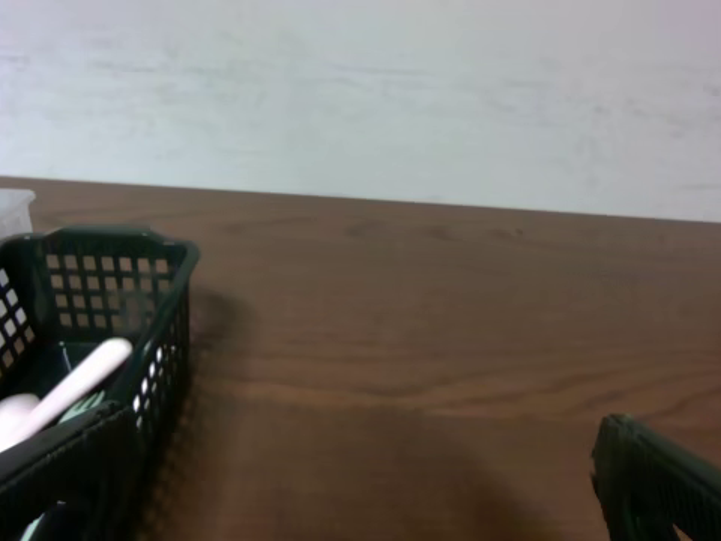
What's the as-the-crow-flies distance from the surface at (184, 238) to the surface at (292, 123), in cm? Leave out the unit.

18

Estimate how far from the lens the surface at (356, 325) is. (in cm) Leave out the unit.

40

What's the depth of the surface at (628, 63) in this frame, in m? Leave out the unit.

0.53

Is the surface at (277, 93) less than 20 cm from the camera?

No

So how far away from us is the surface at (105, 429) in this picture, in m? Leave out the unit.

0.09

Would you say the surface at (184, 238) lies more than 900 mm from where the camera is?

No

